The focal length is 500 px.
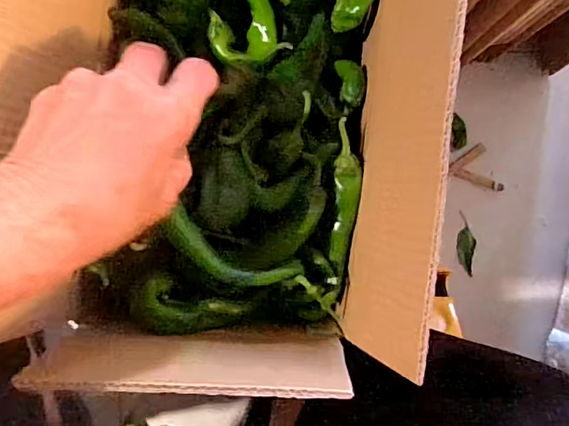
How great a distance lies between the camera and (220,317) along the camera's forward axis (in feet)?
1.132

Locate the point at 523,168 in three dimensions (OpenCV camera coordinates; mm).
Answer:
(312, -58, 632)

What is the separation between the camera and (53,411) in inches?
21.77

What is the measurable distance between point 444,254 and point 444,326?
12.2 centimetres

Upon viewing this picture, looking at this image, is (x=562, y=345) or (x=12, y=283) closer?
(x=12, y=283)

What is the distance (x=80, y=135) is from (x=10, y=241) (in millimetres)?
54

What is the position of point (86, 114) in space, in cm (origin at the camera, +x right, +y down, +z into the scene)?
(-8.9, -4.4, 22.9)

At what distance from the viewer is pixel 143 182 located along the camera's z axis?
0.236 meters

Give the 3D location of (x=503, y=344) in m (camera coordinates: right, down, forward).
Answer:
(0.282, 0.169, 0.626)

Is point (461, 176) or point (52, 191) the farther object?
point (461, 176)

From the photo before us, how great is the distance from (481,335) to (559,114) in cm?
29.9

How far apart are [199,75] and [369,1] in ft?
0.471

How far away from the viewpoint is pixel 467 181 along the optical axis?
63.6cm

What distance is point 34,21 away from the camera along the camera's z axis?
0.893 ft

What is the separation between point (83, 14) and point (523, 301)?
1.921ft

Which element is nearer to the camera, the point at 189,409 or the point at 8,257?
the point at 8,257

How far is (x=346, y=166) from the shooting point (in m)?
0.331

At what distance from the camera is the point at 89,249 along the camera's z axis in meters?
0.218

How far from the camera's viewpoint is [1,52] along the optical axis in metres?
0.256

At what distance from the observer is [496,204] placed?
64.1 cm

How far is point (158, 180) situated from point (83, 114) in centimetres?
4.4
